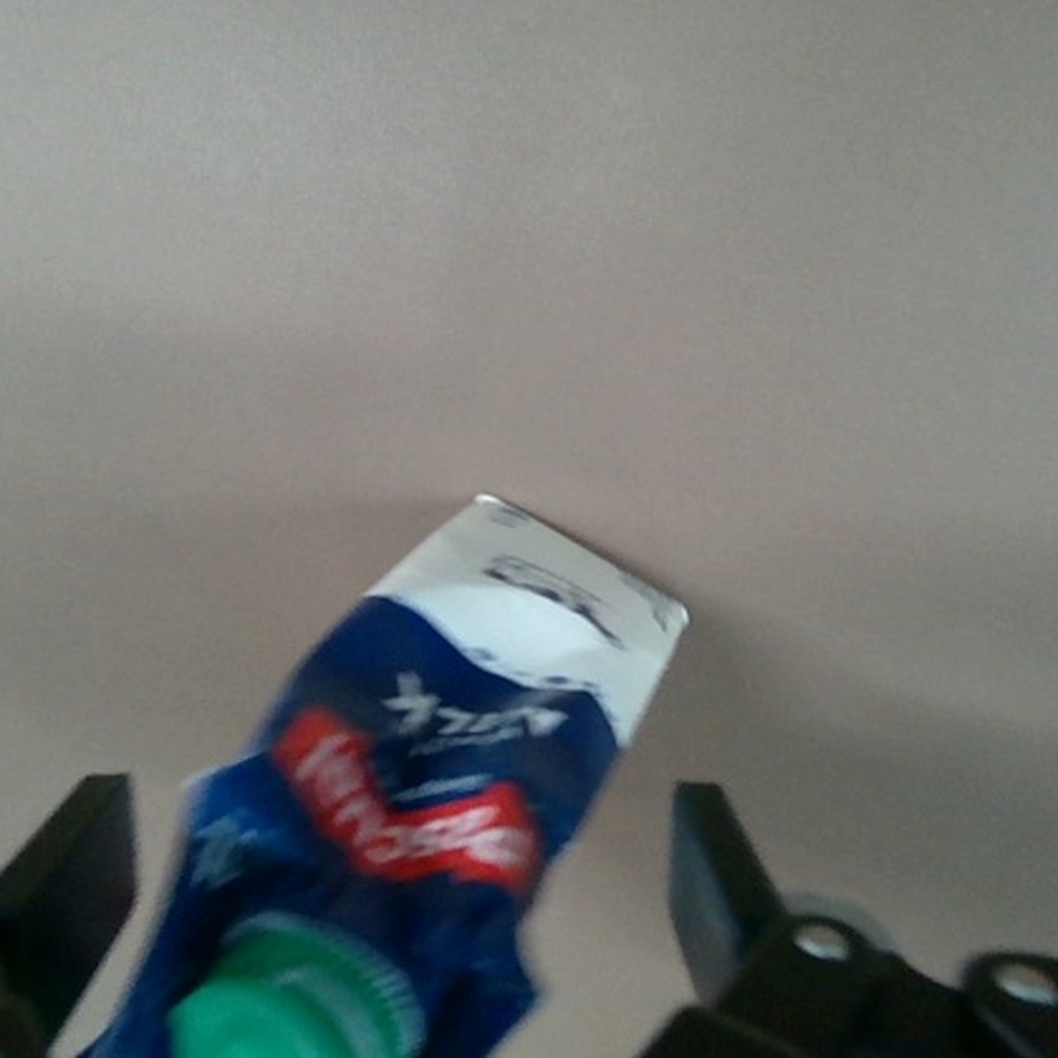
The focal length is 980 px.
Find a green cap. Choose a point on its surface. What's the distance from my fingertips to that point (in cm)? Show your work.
Where the fingertips would meet: pixel (411, 811), depth ~ 16.4 cm
Green cap: pixel (299, 988), depth ~ 12.5 cm
Ahead = object depth - fingertip depth = 12.5 - 16.4 = -3.9 cm
Right of the fingertips ~ -1.2 cm
Down from the fingertips ~ 0.9 cm
Total distance = sqrt(ahead**2 + right**2 + down**2) = sqrt((-3.9)**2 + (-1.2)**2 + 0.9**2) = 4.2 cm
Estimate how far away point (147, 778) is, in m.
0.368
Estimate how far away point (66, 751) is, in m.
0.377
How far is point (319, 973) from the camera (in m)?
0.127
